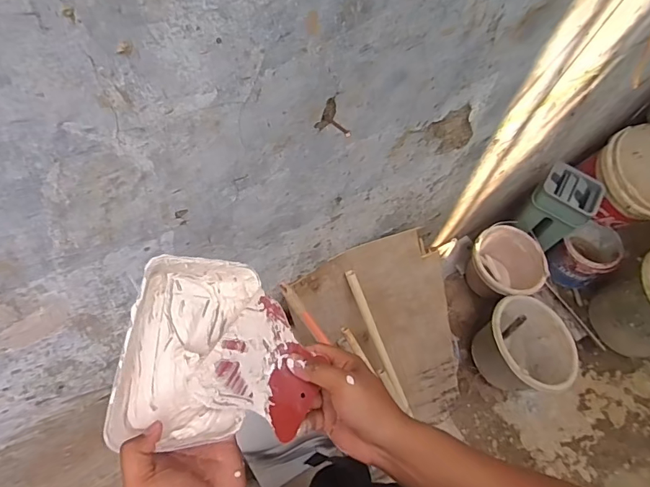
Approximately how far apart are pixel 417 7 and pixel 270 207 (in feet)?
1.067

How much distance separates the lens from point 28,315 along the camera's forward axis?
1.720 feet

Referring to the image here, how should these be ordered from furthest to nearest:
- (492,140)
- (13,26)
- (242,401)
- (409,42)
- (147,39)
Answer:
(492,140)
(409,42)
(242,401)
(147,39)
(13,26)

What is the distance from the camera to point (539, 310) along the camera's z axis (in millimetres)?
1492

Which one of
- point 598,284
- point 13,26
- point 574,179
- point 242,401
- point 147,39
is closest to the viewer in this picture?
point 13,26

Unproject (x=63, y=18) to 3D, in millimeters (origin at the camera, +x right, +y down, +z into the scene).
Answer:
(-171, -147, 290)

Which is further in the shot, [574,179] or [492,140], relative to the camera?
[574,179]

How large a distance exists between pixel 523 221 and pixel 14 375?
4.963ft

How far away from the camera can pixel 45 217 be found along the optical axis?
0.421m

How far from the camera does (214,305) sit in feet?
1.508

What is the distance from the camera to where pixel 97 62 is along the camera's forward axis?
32.8 cm

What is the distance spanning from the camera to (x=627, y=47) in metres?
1.062

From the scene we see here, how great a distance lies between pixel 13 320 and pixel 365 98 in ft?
1.652

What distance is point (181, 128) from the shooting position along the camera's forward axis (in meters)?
0.430

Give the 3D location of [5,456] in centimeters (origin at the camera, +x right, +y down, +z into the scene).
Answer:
(-57.9, 38.6, 80.3)

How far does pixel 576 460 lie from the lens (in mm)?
1452

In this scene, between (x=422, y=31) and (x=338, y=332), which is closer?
(x=422, y=31)

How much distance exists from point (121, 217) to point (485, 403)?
1401mm

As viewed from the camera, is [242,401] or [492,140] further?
[492,140]

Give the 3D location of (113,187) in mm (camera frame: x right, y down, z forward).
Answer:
(-210, -56, 440)

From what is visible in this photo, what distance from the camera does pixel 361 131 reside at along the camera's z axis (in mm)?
638

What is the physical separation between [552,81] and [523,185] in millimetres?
709

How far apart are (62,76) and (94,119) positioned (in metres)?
0.047
